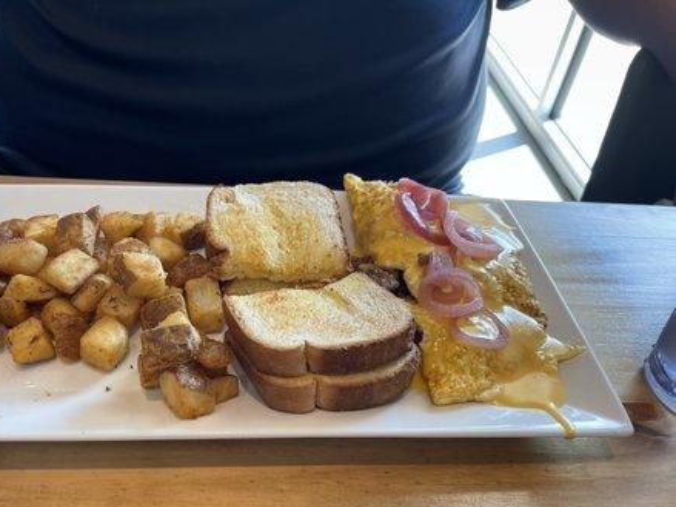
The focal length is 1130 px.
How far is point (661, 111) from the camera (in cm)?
82.5
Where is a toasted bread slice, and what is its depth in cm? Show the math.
Location: (321, 327)
Edges: (228, 329), (414, 325)
Span in the image = sqrt((414 - 228)^2 + (329 - 325)^2) = 186 px
Real span ≈ 10.4 cm
Depth = focal length * real span / span in the image = 1130 * 10.4 / 186 = 63.2 cm
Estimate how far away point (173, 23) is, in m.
0.754
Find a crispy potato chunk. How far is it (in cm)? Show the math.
Location: (70, 270)
Edges: (43, 279), (96, 261)
Span in the image = sqrt((96 - 43)^2 + (279 - 261)^2) = 56 px
Real span ≈ 3.2 cm
Depth = focal length * real span / span in the image = 1130 * 3.2 / 56 = 64.6 cm
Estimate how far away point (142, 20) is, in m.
0.754
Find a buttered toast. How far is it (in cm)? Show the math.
Location: (276, 233)
Edges: (207, 225), (344, 239)
Span in the image = sqrt((344 - 207)^2 + (239 - 225)^2) = 138 px
Real span ≈ 8.6 cm
Depth = focal length * real span / span in the image = 1130 * 8.6 / 138 = 70.4 cm
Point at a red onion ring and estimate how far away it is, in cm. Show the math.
Location: (482, 339)
Edges: (451, 333), (508, 333)
Span in the image = 508 - 451 = 57 px
Real span ≈ 3.2 cm
Depth = focal length * real span / span in the image = 1130 * 3.2 / 57 = 63.4 cm
